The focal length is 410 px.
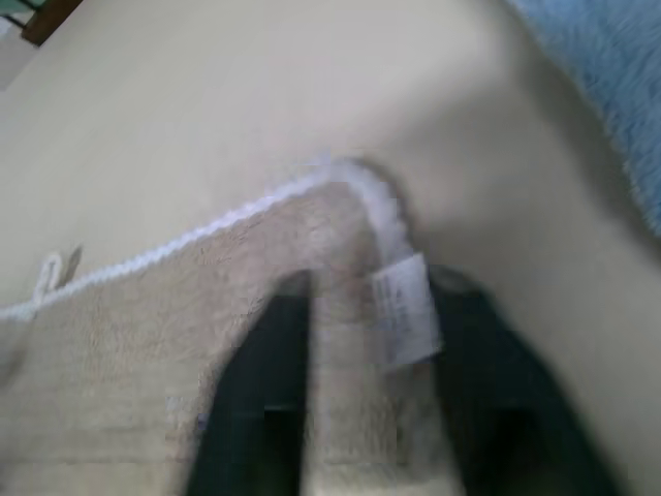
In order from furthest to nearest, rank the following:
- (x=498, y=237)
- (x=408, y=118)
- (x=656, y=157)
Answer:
(x=408, y=118)
(x=498, y=237)
(x=656, y=157)

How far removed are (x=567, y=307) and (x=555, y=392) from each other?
4.1 centimetres

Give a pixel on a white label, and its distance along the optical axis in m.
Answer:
(404, 310), 0.100 m

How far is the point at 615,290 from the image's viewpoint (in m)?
0.09

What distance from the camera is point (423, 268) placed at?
4.02 inches

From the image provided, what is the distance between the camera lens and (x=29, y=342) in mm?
247

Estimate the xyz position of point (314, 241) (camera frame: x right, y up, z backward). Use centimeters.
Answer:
(-0.3, 0.2, -13.0)

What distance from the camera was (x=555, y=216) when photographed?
0.10m

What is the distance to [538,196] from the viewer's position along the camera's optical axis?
0.11m

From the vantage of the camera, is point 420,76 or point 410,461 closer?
point 410,461

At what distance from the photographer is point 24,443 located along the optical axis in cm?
21.5

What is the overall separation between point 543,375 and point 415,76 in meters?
0.11

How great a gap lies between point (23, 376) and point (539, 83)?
29.8 cm

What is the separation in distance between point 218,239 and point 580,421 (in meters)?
0.14

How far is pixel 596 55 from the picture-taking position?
0.09 m

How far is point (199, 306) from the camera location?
0.17 metres

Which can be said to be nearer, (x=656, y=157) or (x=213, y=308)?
(x=656, y=157)

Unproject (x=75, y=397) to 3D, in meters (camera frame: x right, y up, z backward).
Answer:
(-0.122, -0.073, -0.197)
